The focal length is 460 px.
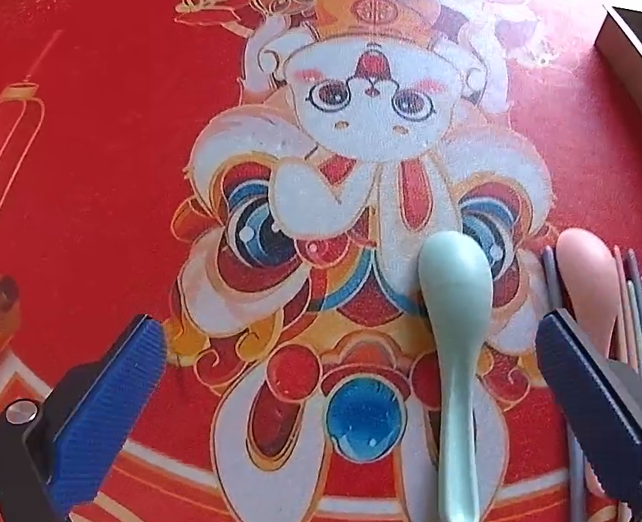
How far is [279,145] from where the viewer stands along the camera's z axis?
10.35 inches

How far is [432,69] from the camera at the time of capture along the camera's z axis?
0.960ft

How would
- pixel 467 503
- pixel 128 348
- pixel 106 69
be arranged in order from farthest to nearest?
pixel 106 69 → pixel 467 503 → pixel 128 348

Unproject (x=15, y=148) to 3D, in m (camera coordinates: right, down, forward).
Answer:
(-0.215, -0.068, 0.264)

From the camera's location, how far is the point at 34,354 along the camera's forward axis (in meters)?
0.205

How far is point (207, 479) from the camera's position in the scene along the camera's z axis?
7.26 inches

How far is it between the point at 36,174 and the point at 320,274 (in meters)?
0.194

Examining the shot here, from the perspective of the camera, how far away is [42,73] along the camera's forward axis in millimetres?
296

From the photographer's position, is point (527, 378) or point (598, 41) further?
point (598, 41)

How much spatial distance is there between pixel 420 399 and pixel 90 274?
6.97 inches

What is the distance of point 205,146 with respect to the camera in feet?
0.862

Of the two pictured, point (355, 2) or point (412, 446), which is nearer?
point (412, 446)

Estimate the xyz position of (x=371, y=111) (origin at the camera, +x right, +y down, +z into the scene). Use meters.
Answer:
(0.031, -0.093, 0.275)

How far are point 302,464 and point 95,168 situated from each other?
0.204 meters

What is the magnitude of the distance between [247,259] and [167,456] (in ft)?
0.346

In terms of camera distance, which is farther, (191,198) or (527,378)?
(191,198)

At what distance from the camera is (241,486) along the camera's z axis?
184 mm

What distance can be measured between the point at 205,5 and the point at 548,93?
0.281 meters

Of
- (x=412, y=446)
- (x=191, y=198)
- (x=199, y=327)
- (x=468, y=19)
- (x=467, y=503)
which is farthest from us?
(x=468, y=19)

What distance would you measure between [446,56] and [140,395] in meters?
0.299

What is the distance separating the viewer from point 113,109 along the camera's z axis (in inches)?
10.93

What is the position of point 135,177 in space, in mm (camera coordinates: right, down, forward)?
(-110, -46, 253)

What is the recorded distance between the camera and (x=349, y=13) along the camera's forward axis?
1.058 ft
